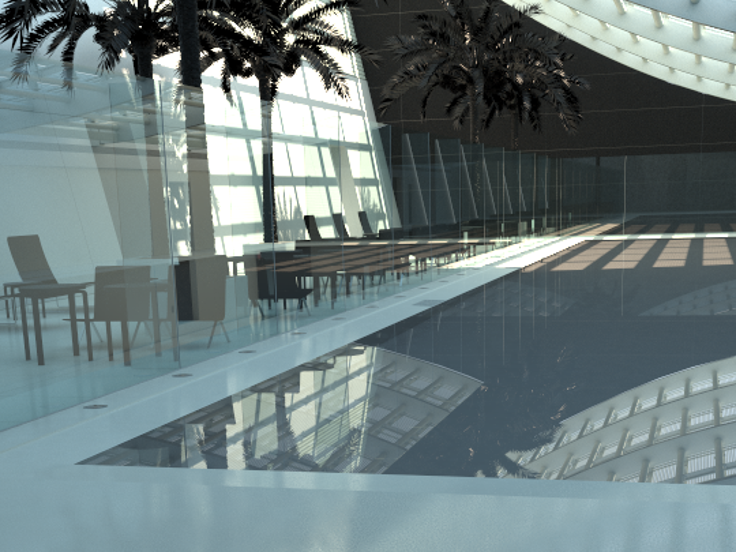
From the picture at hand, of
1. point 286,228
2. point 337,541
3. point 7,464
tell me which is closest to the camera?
point 337,541

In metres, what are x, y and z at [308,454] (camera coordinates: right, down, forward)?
(-0.38, 1.14, 7.62)

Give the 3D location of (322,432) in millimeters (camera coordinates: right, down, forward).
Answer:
(-323, 1097, 8352)

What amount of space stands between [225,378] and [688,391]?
4.18 metres

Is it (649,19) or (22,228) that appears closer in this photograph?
(22,228)

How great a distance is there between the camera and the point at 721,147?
139 ft

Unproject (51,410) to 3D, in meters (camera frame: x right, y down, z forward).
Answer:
(-2.47, 1.04, 9.21)

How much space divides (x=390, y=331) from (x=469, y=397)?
16.6 ft

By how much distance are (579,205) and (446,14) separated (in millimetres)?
8378

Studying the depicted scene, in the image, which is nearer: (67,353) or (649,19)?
(67,353)

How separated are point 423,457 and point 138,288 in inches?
167

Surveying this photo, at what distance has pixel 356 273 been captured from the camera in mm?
17608

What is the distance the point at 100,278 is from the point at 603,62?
117ft

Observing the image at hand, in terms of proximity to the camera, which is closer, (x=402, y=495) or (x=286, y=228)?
(x=402, y=495)

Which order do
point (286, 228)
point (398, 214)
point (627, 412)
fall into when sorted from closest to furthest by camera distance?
point (627, 412)
point (286, 228)
point (398, 214)

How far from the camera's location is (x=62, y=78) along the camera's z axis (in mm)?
9680

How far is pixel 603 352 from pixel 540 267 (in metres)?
14.4

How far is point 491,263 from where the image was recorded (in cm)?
2786

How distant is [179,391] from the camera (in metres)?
10.3

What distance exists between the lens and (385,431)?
8.33 meters

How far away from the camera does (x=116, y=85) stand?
10564 mm

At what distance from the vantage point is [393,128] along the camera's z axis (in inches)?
779

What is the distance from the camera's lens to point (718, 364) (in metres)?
11.1
